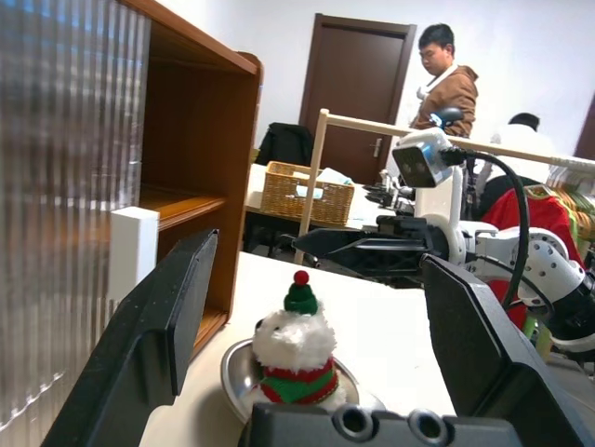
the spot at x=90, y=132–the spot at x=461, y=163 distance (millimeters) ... 249
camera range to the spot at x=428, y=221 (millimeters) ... 304
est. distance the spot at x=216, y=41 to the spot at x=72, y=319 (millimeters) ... 239
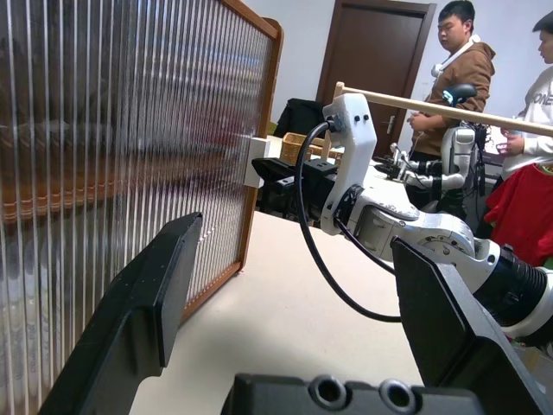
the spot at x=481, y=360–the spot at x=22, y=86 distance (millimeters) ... 192
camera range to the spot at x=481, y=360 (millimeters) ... 71
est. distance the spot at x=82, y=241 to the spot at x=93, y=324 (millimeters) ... 157
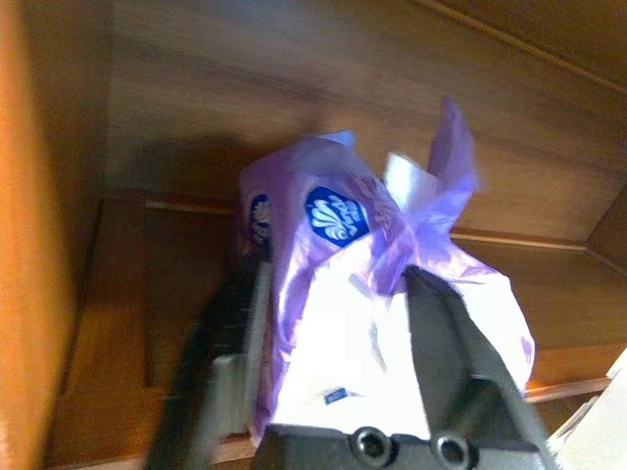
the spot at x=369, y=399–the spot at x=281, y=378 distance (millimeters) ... 29
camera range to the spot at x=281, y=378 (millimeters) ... 106
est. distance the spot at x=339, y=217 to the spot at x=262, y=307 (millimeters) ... 43
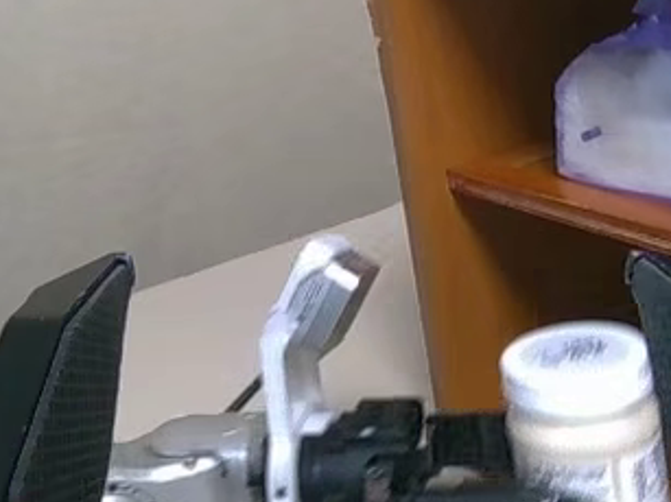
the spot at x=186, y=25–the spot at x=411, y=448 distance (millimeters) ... 631
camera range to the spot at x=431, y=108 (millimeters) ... 371
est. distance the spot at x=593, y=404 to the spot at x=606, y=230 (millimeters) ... 63
